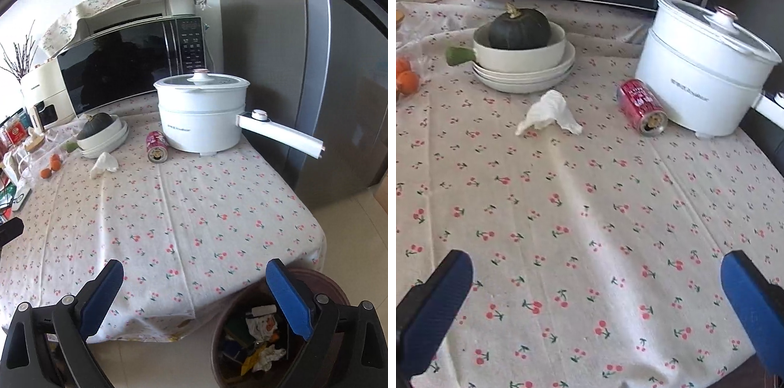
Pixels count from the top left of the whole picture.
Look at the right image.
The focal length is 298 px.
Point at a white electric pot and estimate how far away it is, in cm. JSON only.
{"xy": [701, 79], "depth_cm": 40.2}
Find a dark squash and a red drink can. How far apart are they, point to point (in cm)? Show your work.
Dark squash: at (519, 30), depth ≈ 39.4 cm
Red drink can: at (642, 105), depth ≈ 41.3 cm
Difference across the image ≈ 21.3 cm
Depth difference = 41.3 - 39.4 = 1.9 cm
Total distance = sqrt(difference across the image^2 + depth difference^2) = sqrt(21.3^2 + 1.9^2) = 21.4 cm
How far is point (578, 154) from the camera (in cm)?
37.1
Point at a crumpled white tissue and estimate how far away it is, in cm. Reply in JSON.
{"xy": [549, 113], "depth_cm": 35.4}
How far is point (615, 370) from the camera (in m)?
0.21
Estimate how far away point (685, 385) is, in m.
0.20
